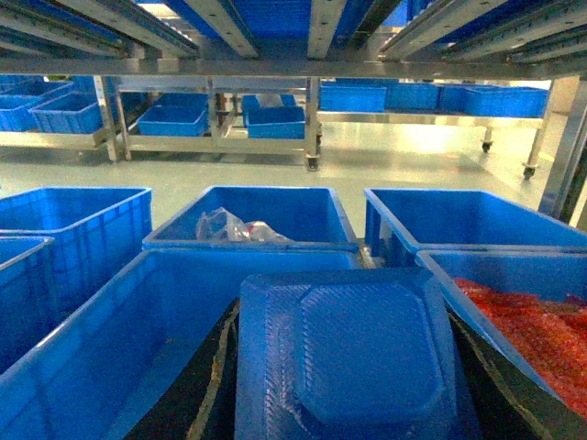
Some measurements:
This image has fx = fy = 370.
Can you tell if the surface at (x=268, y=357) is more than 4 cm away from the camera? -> yes
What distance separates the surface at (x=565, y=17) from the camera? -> The depth is 46.3 cm.
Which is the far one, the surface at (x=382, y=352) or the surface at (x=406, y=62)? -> The surface at (x=406, y=62) is more distant.
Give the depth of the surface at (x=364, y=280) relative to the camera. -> Close to 7.3 cm.
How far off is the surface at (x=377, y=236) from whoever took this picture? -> Approximately 90.6 cm.
